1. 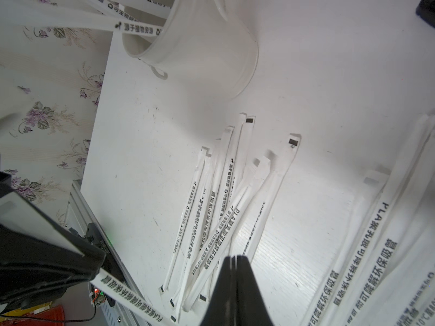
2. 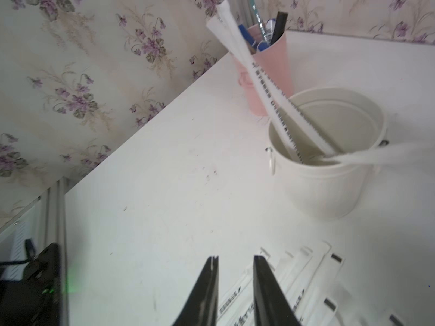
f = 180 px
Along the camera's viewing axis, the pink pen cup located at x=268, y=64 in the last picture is 27.4 cm out.
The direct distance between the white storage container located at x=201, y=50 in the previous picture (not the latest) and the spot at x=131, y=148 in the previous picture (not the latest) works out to 30.1 cm.
